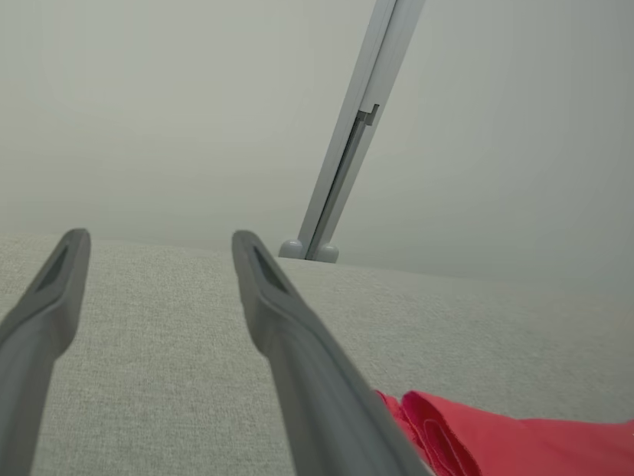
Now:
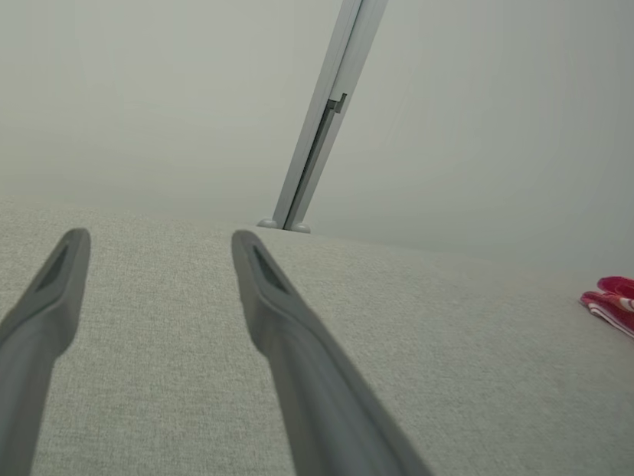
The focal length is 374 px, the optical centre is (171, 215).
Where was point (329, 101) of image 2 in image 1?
[360, 112]
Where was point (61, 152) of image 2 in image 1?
[68, 175]
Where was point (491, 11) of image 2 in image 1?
[537, 13]
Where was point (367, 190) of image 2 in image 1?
[400, 209]
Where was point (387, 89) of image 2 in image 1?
[422, 100]
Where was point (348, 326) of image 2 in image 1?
hidden
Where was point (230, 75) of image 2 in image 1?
[251, 88]
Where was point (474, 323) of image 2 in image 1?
[564, 387]
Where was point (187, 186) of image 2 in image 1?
[205, 208]
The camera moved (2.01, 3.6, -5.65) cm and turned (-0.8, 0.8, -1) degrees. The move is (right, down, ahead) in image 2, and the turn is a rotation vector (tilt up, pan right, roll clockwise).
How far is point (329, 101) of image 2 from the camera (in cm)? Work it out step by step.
In image 1: (360, 112)
Lens distortion: small
Without the rotation = (360, 112) rotated by (0.8, -0.8, 1) degrees = (356, 110)
Disparity in x = 356 - 329 = 27 px
Pixels from centre = 356 - 171 = 185 px
Depth = (focal length * move right - pixels from centre * move ahead) / disparity = (374 * 2.01 - 185 * (-5.65)) / 27 = (751.74 - (-1045.25)) / 27 = 1796.99 / 27 = 66.6 cm
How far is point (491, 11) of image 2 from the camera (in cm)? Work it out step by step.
In image 1: (537, 13)
Lens distortion: too large to triangulate
Estimated depth ~ 58.8 cm
